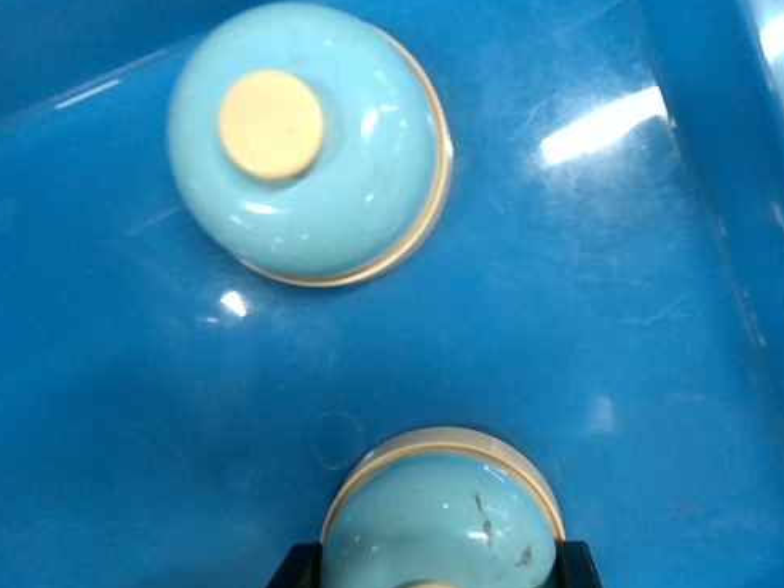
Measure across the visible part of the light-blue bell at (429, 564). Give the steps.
True size ≈ 5.2 cm
Endpoints: (323, 556), (551, 575)
Size in pixels = √((551 − 323)² + (575 − 556)²) = 229 px
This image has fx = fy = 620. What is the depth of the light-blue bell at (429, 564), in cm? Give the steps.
Distance = focal length × true size / size in pixels = 620 × 5.2 / 229 = 14.1 cm
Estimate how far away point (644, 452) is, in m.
0.17
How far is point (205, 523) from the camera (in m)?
0.17
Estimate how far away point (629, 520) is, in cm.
17.1
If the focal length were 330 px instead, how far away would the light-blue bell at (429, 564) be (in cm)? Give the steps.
Distance = focal length × true size / size in pixels = 330 × 5.2 / 229 = 7.5 cm
